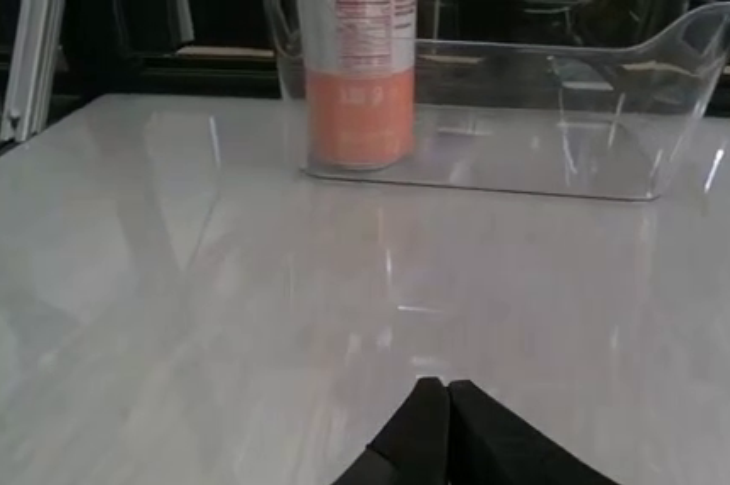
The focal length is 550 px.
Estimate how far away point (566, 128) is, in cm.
29.6
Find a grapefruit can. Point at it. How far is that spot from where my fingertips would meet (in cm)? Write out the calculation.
Where the fingertips would meet: at (453, 400), depth ≈ 10.9 cm
Grapefruit can: at (357, 31), depth ≈ 27.8 cm
Ahead = object depth - fingertip depth = 27.8 - 10.9 = 16.9 cm
Right of the fingertips ≈ -3.2 cm
Down from the fingertips ≈ -15.8 cm
Total distance = √(ahead² + right² + down²) = √(16.9² + (-3.2)² + (-15.8)²) = 23.4 cm
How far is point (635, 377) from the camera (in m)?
0.21
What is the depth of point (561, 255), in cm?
27.4
